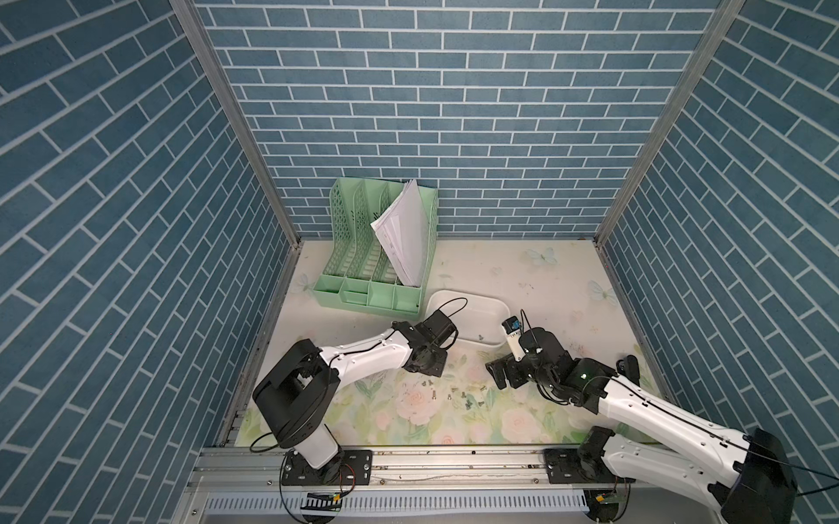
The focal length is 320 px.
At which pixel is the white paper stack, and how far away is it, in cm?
(401, 229), 92.3 cm
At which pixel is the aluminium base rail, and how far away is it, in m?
(410, 485), 0.733 m
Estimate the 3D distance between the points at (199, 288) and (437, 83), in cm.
77.7
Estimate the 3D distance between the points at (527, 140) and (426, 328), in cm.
64.4
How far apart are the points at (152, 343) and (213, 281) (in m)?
0.21
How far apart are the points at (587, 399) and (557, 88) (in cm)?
76.1
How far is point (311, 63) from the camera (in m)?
0.81
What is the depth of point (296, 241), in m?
1.24
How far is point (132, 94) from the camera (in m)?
0.60
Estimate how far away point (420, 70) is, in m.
0.82
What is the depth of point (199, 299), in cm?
76.1
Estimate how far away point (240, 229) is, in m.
0.93
